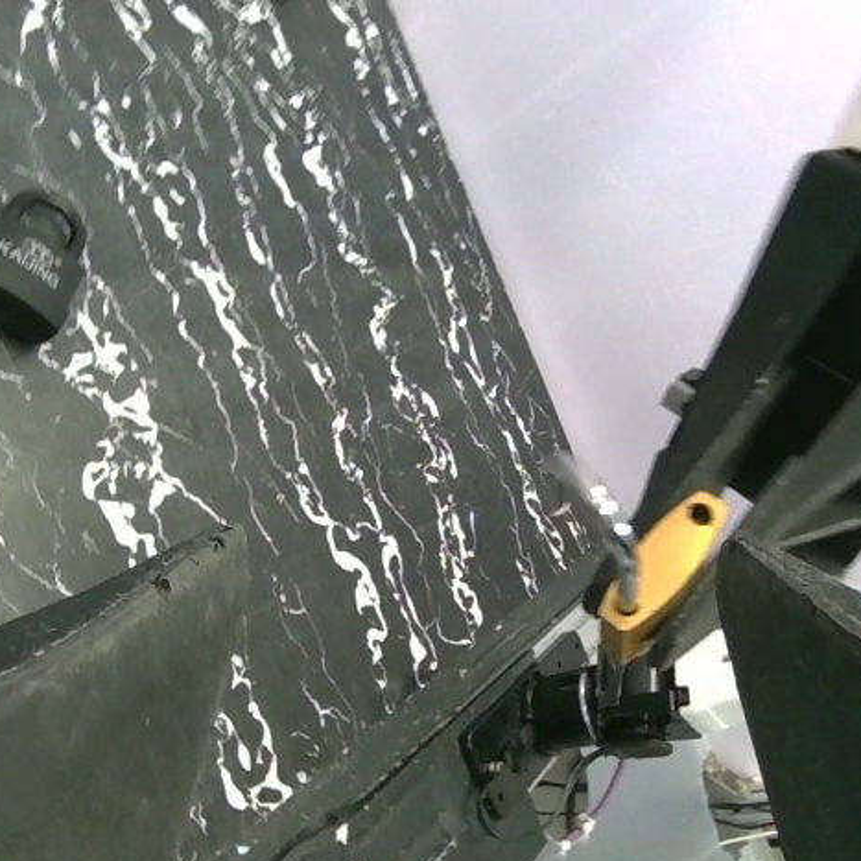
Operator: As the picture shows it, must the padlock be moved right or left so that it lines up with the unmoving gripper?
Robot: right
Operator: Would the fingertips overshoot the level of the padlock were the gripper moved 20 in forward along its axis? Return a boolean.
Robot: True
